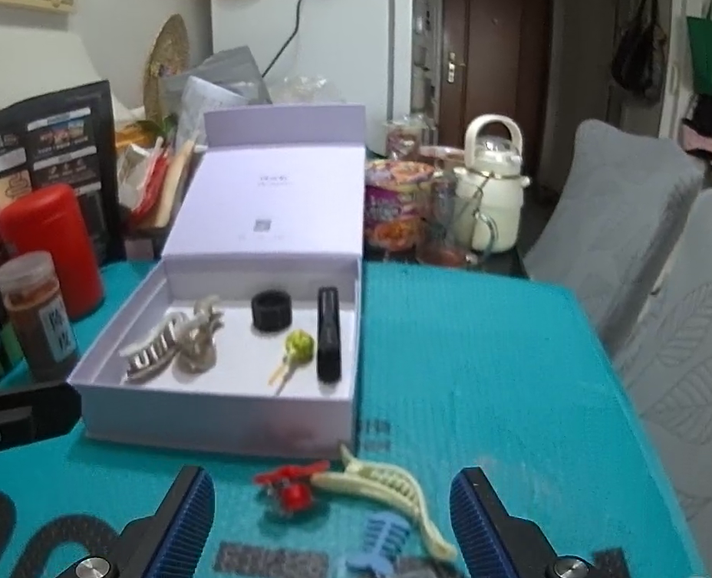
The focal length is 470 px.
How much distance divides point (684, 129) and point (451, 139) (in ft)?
8.306

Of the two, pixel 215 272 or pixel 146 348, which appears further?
pixel 215 272

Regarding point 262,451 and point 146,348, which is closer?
point 262,451

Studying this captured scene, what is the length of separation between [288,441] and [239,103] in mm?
568

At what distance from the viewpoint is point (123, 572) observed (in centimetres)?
6.7

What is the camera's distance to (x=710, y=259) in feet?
1.425

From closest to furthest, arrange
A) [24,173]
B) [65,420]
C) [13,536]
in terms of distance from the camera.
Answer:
[65,420], [13,536], [24,173]

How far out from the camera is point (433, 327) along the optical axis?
48.0cm

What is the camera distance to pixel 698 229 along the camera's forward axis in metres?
0.454

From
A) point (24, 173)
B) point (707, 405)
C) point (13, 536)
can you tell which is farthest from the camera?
point (24, 173)

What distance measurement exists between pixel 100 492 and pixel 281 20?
1109mm

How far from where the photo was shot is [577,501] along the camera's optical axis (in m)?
0.289

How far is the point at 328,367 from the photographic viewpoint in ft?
1.312

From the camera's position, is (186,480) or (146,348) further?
(146,348)

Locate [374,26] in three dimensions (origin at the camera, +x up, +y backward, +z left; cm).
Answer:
(64.5, -103.0, -5.1)

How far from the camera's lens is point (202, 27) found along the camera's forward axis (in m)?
1.151

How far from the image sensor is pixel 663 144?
730 millimetres

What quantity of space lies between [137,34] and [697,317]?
1.125 metres

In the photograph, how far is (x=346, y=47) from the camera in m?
1.061

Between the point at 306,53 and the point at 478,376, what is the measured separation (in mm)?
965

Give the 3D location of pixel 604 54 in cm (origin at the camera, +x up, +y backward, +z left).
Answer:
(161.8, -258.5, -165.8)

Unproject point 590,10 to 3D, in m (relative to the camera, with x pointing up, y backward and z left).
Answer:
(2.024, -2.634, -1.656)

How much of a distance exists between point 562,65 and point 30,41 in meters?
3.650
